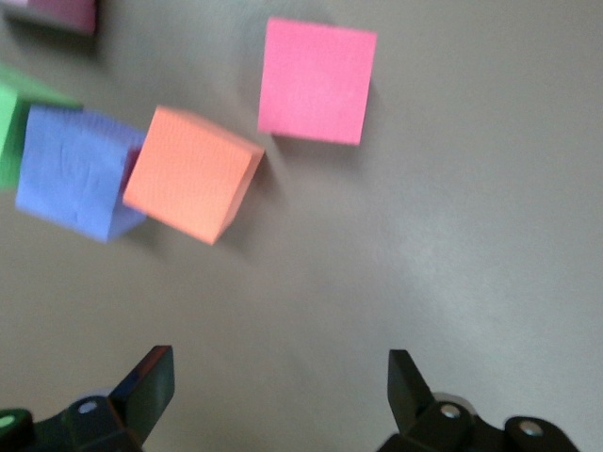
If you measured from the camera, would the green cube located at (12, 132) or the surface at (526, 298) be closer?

The green cube located at (12, 132), I think.

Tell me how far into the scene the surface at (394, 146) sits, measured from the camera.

About 26.9cm.

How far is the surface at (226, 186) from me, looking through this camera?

Approximately 21.4cm.

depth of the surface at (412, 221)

Around 28.3cm.

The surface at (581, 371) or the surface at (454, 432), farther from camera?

It would be the surface at (581, 371).

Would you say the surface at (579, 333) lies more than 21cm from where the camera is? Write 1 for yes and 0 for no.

1

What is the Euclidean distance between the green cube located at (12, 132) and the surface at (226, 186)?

Straight line: 12.9cm.

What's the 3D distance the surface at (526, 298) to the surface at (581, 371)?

Around 9.1cm.

